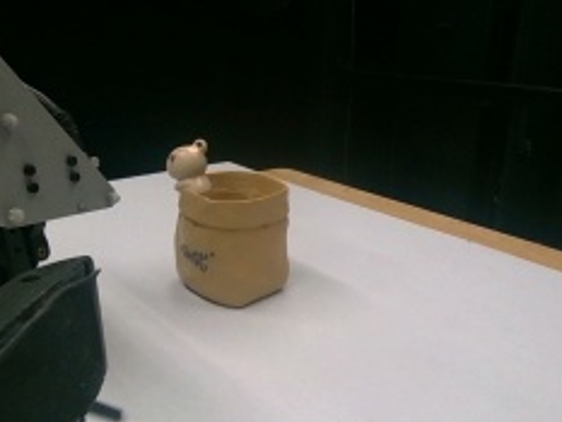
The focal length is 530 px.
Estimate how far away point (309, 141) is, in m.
1.533
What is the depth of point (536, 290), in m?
0.399
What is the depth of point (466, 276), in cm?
42.0
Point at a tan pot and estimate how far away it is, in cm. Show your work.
Position in the image: (232, 244)
Edge pixels: (177, 224), (288, 224)
Size in the image = 288 - 177 = 111 px
True size ~ 7.6 cm
Depth = focal length * true size / size in the image = 530 * 7.6 / 111 = 36.3 cm
